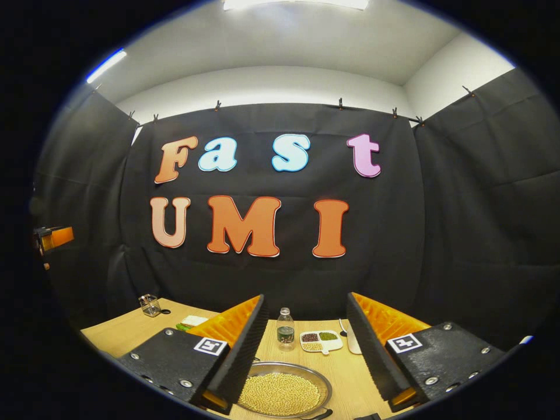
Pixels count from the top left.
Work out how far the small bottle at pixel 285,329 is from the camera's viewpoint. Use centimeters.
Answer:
47.4 cm.
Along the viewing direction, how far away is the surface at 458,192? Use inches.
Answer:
23.9 in.
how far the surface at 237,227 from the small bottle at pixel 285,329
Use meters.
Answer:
0.538 m.
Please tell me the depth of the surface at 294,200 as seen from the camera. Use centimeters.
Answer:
86.2 cm.
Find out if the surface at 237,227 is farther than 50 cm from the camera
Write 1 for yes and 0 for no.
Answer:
1
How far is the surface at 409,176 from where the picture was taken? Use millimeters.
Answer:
862 mm.
